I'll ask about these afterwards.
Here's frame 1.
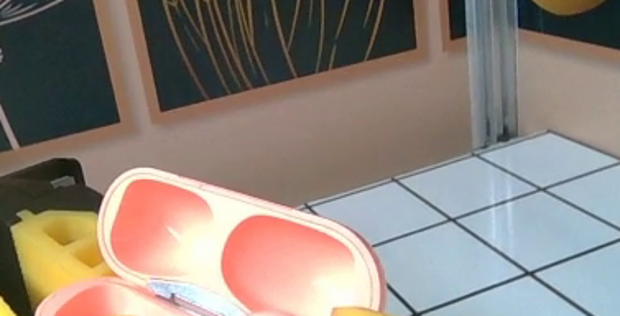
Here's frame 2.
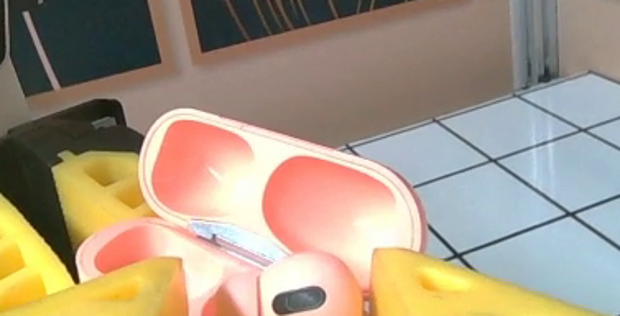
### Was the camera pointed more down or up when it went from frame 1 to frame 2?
down

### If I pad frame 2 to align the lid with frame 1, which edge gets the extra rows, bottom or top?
top

